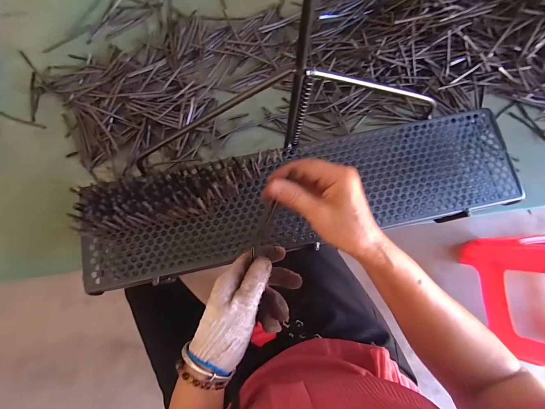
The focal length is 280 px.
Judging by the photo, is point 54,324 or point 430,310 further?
point 54,324

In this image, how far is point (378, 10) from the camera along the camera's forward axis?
0.54m

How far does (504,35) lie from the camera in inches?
19.04

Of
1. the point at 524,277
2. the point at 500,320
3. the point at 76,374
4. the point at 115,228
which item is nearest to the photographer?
the point at 115,228

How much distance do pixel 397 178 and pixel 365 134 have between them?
0.490ft

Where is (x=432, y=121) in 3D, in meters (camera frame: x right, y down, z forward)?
(0.238, -0.123, 0.421)

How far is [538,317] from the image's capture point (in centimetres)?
114.6

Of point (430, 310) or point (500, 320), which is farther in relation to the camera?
point (500, 320)

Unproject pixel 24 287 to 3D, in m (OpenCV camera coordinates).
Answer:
(-0.806, 0.270, 0.920)

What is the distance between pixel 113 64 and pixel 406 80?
52.7 centimetres

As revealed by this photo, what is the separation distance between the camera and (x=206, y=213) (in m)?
0.39

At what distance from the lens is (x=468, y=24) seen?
0.48m

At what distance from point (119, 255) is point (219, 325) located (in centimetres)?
18.2

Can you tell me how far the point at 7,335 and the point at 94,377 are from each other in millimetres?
326

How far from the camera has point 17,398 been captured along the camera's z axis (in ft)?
3.26

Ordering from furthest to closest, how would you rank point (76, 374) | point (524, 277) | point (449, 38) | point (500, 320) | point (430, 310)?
1. point (524, 277)
2. point (76, 374)
3. point (500, 320)
4. point (449, 38)
5. point (430, 310)

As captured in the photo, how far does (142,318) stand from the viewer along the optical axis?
56.1cm

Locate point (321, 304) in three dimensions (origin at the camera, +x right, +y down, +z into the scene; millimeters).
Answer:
(82, 166, 473)

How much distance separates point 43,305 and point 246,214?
977 millimetres

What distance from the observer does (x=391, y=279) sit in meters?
0.28

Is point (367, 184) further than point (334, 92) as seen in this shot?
No

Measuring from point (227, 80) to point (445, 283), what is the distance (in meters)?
1.07

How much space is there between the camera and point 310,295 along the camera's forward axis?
1.564ft
